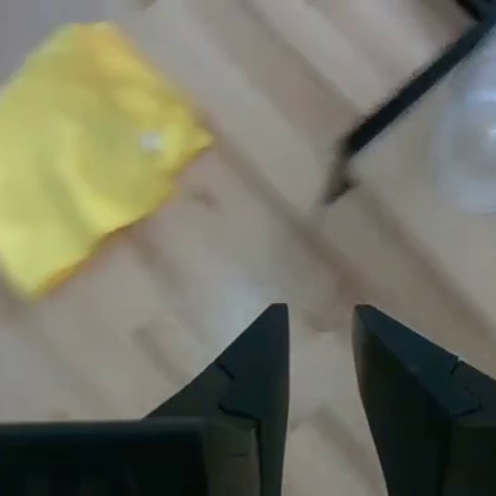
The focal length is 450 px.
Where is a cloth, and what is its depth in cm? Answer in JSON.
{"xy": [53, 172], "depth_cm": 38.2}
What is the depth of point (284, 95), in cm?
39.3
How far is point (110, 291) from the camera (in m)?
0.39
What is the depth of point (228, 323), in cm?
38.7
